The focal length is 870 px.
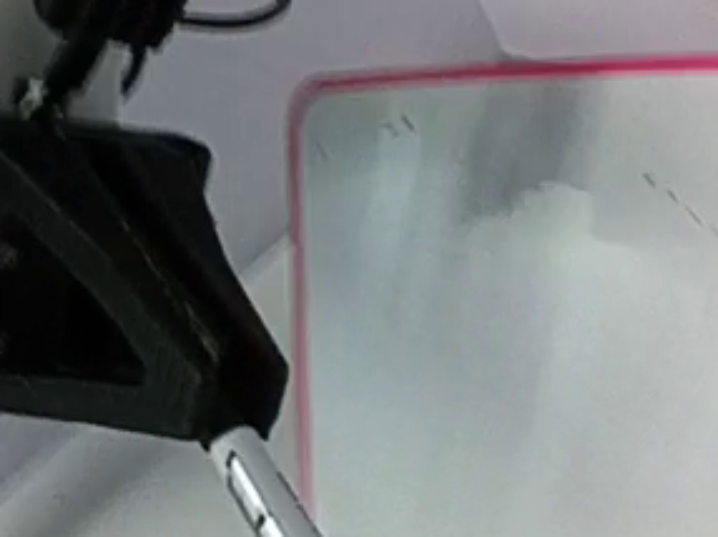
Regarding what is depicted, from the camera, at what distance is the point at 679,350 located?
27.0 centimetres

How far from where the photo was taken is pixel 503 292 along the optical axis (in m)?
0.32

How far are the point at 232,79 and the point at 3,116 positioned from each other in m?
0.63

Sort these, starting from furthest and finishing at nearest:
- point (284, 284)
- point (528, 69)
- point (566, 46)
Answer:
point (566, 46)
point (284, 284)
point (528, 69)

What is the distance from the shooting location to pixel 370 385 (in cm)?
38.2

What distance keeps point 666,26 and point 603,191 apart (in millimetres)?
522

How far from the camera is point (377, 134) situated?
36.1cm

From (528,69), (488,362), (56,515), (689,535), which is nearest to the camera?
(689,535)

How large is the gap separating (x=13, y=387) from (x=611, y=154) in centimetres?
20.2

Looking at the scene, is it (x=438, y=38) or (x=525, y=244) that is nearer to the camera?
(x=525, y=244)

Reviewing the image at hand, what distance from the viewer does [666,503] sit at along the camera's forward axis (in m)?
0.28

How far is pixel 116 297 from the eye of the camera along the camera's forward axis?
0.16m

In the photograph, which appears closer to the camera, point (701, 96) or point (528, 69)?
point (701, 96)

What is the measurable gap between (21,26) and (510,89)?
180 millimetres

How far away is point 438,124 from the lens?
336 mm

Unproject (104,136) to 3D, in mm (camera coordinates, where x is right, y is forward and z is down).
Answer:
(-60, 196, -31)

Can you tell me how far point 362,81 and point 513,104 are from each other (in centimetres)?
8.0

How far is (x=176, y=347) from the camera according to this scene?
0.15 meters

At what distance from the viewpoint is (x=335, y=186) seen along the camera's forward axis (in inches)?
15.13

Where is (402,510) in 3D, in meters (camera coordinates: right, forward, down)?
(0.021, 0.373, 0.107)

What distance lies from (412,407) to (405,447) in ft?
0.06

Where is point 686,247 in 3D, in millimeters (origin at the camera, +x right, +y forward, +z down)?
(105, 265, -6)
